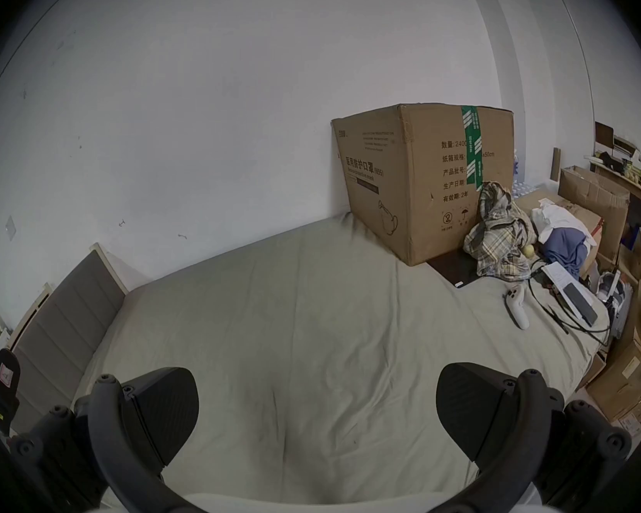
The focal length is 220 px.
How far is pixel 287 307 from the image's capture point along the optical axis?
0.664 m

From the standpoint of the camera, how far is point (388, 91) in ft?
2.931

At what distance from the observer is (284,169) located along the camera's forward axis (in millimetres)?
1012

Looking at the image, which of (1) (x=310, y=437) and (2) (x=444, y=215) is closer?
(1) (x=310, y=437)

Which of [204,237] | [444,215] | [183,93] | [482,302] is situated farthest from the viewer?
[204,237]

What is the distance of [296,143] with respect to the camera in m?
0.962

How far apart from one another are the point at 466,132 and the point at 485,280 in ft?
1.493

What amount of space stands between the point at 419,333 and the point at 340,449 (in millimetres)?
319

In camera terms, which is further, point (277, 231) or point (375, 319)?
point (277, 231)

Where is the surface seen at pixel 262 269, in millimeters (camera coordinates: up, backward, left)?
(-53, -889, 238)

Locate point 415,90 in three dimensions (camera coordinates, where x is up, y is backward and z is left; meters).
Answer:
(0.904, -0.902, -0.516)

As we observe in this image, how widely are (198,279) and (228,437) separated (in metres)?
0.776

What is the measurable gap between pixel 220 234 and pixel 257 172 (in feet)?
1.237

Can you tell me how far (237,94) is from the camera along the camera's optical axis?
779 millimetres

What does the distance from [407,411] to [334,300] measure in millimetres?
375

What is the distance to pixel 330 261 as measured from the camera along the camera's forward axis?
826mm

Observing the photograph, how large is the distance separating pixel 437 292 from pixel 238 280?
72.9cm

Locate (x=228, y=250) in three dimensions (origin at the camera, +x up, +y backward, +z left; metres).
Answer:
(0.033, -1.147, 0.508)

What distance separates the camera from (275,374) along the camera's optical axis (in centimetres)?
47.1

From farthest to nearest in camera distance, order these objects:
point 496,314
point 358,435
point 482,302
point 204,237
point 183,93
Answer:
point 204,237 > point 183,93 > point 482,302 > point 496,314 > point 358,435

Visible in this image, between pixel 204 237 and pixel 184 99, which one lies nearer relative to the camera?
pixel 184 99

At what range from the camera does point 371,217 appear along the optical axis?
3.036 ft

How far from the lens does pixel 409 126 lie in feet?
1.550
